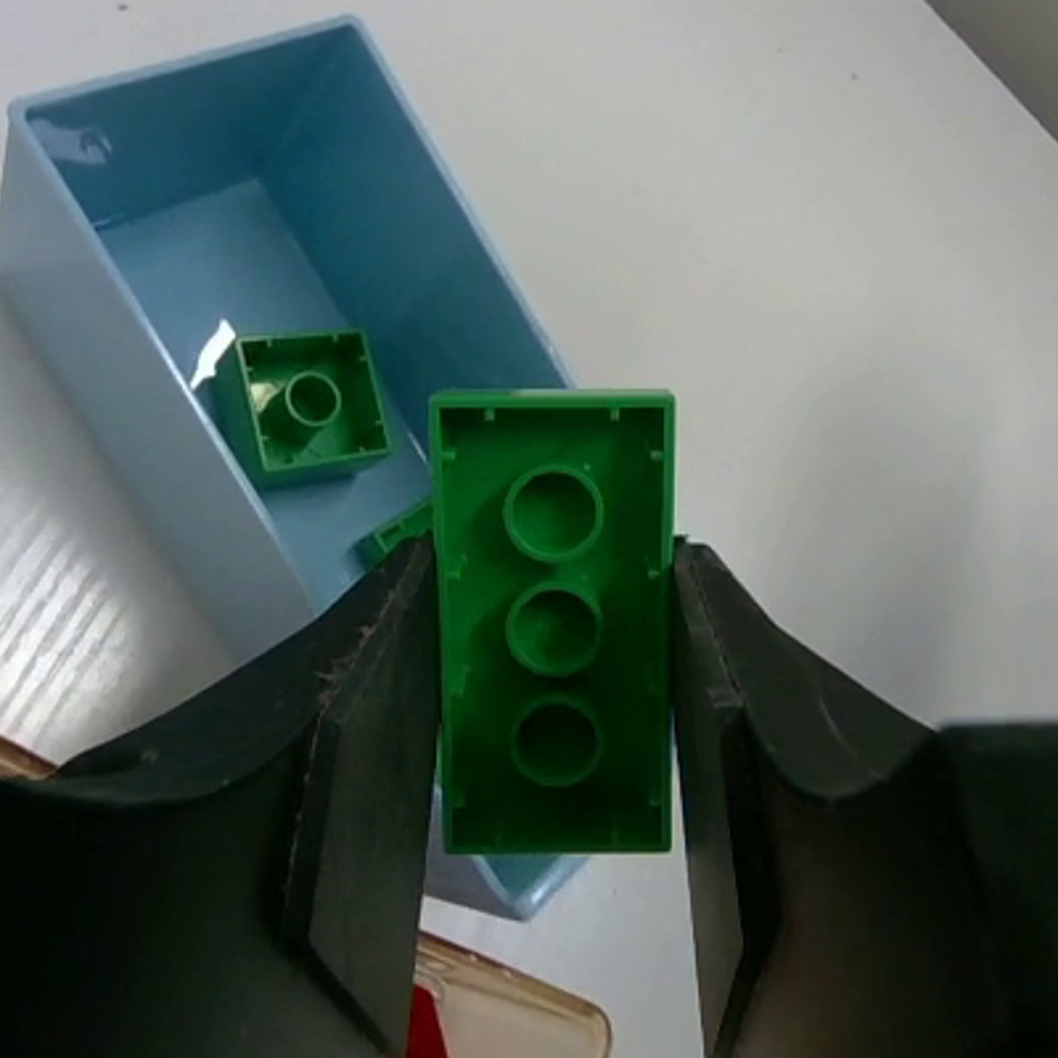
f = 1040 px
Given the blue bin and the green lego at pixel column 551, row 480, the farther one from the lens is the blue bin.
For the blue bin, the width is 95 millimeters.
